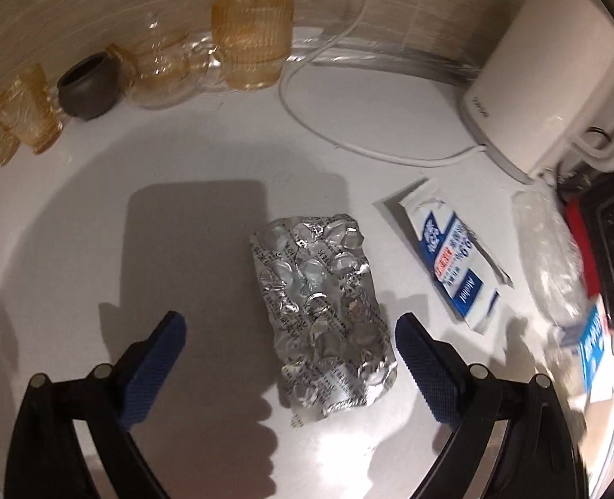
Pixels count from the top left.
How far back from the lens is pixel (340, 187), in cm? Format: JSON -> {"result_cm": 18.4}
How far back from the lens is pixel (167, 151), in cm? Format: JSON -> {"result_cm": 17.7}
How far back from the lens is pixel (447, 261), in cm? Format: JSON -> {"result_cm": 16.8}
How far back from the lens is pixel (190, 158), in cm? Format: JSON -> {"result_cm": 17.7}
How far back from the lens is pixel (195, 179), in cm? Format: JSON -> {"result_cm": 17.1}
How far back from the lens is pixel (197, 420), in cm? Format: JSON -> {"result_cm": 11.5}
